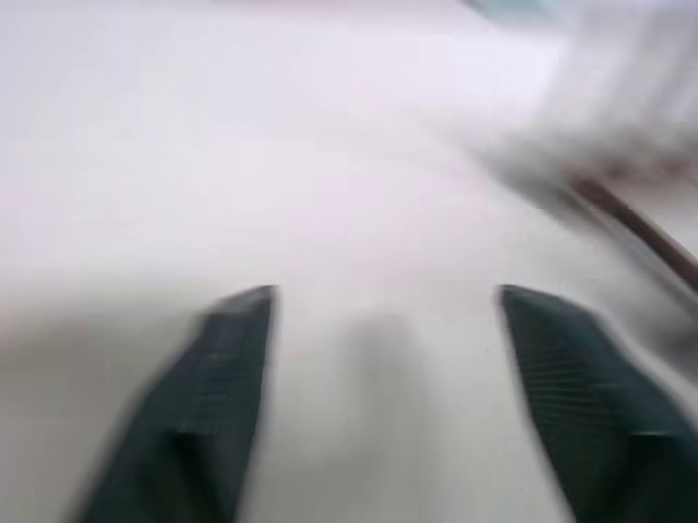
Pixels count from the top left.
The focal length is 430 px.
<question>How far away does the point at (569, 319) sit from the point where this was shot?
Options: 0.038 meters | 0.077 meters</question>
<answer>0.077 meters</answer>
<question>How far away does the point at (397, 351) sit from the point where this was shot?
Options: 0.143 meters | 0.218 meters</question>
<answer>0.143 meters</answer>
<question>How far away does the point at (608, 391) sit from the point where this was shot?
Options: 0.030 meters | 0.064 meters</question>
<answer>0.064 meters</answer>
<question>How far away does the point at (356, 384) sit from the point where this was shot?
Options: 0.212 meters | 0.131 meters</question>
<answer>0.131 meters</answer>
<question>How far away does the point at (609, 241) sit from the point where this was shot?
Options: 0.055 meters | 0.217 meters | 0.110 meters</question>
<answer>0.217 meters</answer>
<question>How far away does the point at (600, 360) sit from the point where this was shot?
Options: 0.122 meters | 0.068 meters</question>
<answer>0.068 meters</answer>
